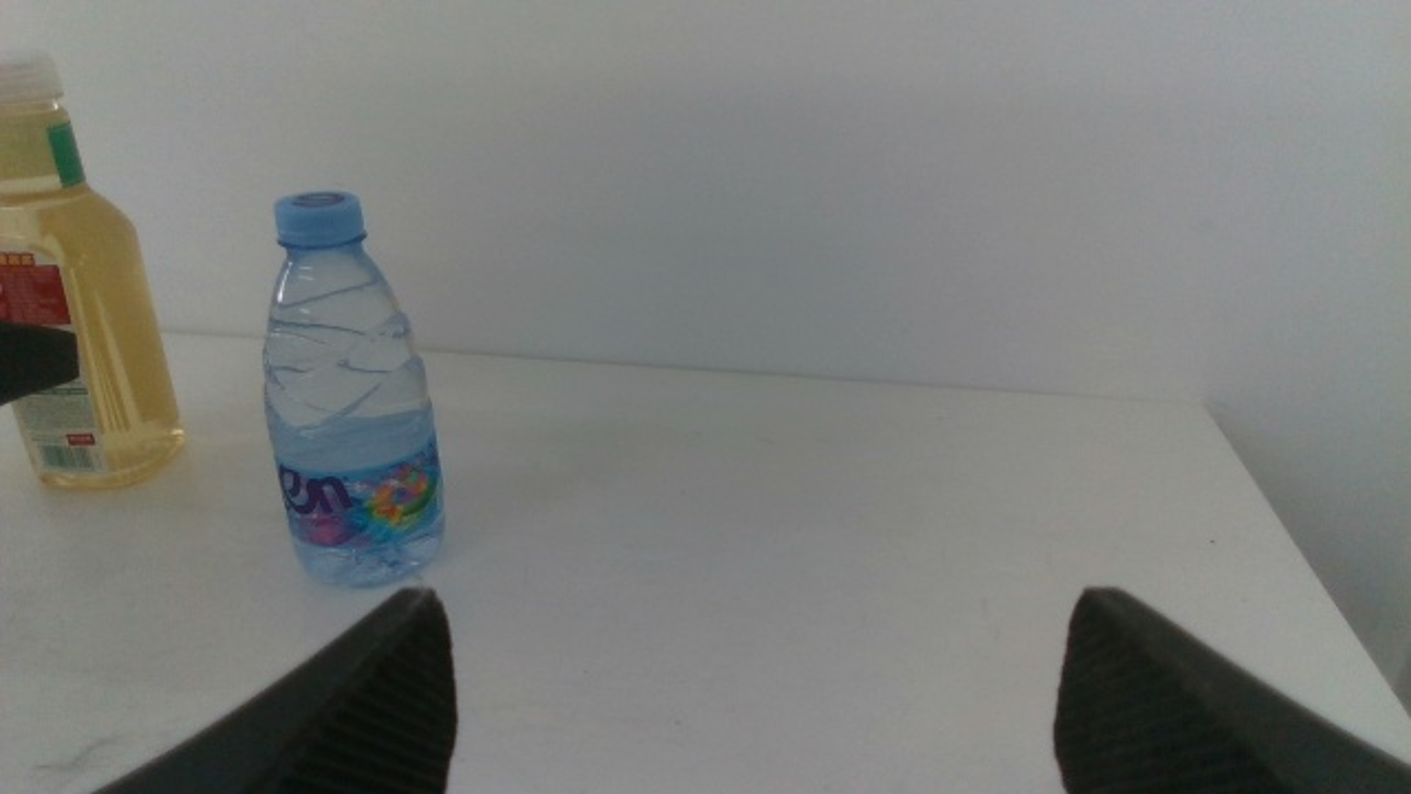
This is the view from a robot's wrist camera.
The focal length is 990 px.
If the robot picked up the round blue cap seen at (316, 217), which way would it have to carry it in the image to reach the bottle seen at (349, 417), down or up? Down
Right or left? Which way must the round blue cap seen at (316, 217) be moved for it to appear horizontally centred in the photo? Right
